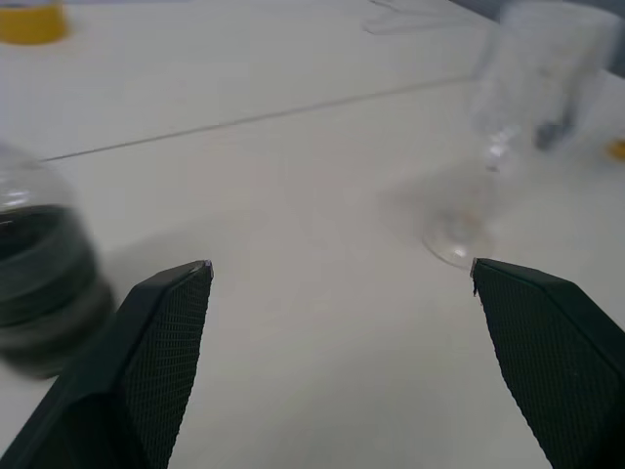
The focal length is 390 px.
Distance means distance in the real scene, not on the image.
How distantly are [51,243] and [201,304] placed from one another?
0.109 metres

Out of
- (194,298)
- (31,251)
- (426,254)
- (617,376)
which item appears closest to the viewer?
(617,376)

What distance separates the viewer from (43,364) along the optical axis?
0.195 metres

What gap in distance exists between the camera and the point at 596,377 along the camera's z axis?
0.060 metres

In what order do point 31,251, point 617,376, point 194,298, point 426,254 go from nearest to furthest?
point 617,376 → point 194,298 → point 31,251 → point 426,254

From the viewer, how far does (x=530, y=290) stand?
77 millimetres

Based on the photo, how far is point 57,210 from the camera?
175 millimetres

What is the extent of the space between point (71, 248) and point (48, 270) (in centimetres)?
1.4

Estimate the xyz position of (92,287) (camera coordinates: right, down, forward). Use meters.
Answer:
(-0.112, 0.027, 0.196)

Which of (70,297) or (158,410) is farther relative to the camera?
(70,297)

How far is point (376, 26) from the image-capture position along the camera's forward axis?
625 millimetres

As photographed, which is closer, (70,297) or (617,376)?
(617,376)

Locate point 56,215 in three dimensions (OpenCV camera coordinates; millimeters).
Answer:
(-115, -9, 172)

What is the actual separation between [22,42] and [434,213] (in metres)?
0.503

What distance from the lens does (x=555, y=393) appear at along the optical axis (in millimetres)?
69

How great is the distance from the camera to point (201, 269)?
3.76 inches

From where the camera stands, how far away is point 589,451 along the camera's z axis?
0.062m

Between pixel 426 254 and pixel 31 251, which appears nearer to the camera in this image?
pixel 31 251

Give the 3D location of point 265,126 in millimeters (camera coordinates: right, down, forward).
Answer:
(-46, -109, 383)

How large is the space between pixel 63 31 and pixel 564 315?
23.10 inches

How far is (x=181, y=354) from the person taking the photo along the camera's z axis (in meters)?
0.078

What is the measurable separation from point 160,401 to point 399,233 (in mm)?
261
